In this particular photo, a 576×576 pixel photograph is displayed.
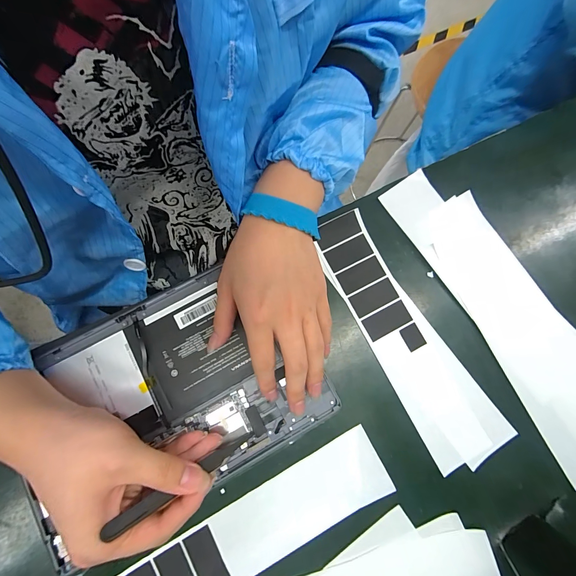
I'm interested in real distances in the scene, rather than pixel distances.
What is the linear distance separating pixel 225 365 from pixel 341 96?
25.3cm

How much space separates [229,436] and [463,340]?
0.245 m

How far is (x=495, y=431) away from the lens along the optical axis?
0.286 meters

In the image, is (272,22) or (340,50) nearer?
(272,22)

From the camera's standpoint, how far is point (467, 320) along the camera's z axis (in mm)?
311

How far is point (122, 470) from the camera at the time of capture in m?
0.184

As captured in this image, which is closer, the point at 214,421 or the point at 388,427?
the point at 214,421

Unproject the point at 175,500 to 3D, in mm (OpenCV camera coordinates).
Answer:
(-78, 147, 206)

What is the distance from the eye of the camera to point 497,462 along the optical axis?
0.285 meters

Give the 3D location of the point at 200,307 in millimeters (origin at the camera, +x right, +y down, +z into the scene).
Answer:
(-80, 18, 274)

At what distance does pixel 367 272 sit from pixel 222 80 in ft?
0.716

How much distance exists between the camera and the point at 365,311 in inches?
12.14

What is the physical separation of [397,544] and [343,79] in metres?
0.412

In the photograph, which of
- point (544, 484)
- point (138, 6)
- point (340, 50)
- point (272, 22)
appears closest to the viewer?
point (138, 6)

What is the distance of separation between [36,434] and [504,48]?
0.808 meters

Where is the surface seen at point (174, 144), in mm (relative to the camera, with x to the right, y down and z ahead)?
(-89, -112, 234)

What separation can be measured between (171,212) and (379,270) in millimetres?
220

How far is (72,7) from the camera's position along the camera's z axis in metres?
0.133

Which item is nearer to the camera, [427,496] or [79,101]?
[79,101]

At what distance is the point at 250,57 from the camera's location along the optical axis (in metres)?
0.166

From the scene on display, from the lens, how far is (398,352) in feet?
0.985

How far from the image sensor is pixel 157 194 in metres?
0.269

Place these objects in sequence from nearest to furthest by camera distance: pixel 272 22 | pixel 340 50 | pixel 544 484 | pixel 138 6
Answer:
pixel 138 6 < pixel 272 22 < pixel 340 50 < pixel 544 484
